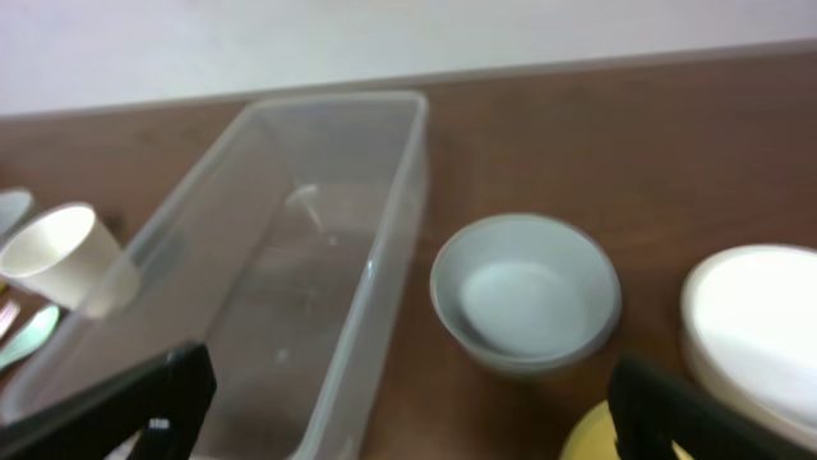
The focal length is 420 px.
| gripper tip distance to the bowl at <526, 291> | 245 mm |
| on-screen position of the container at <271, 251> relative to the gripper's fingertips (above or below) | above |
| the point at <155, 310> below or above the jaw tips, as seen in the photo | above |
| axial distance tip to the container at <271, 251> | 288 mm |
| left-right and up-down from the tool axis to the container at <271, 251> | left by 133 mm, down by 118 mm |
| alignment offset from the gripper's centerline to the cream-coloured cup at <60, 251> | left by 304 mm, down by 97 mm |
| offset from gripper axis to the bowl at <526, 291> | right by 93 mm, down by 107 mm |
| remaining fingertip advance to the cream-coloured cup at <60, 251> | 245 mm |
